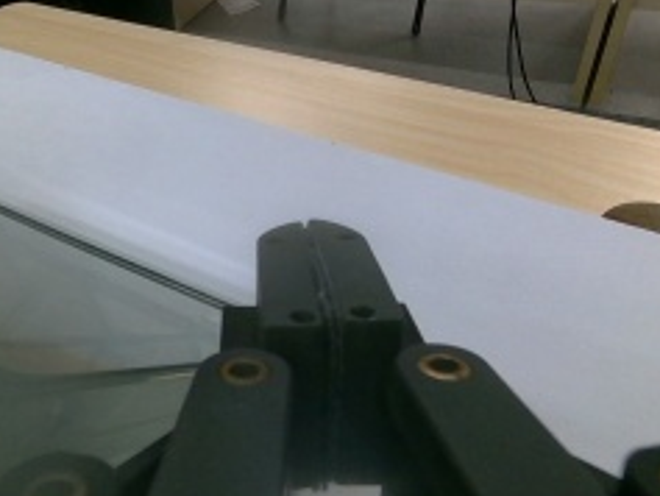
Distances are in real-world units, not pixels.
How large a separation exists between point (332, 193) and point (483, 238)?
7.1 centimetres

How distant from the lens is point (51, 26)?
18.89 inches

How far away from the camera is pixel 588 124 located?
1.166 feet

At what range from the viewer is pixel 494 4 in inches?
72.67

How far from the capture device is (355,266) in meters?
0.095

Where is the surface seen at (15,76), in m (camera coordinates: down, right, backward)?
(-0.115, -0.211, -0.381)

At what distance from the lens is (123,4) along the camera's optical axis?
3.687 ft

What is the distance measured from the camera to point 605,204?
0.312 m

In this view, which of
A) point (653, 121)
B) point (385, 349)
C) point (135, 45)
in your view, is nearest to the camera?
point (385, 349)

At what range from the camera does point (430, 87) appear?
0.387m

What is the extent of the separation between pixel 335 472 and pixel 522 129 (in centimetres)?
30.8

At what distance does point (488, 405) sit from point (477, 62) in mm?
1696

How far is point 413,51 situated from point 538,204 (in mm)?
1516

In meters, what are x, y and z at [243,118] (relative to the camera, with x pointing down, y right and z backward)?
(-0.072, -0.049, -0.334)

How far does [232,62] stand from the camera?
0.423 metres

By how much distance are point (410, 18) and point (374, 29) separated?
115 millimetres

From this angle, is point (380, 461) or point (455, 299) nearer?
point (380, 461)

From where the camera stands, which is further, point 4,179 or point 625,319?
point 4,179

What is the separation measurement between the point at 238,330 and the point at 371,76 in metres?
0.340

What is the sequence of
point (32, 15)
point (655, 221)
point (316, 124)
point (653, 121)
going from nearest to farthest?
point (655, 221)
point (316, 124)
point (32, 15)
point (653, 121)

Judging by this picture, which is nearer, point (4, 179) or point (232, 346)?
point (232, 346)

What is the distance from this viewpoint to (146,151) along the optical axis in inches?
12.52

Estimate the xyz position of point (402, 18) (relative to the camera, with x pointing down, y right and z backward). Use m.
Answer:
(-0.685, 0.210, -1.826)
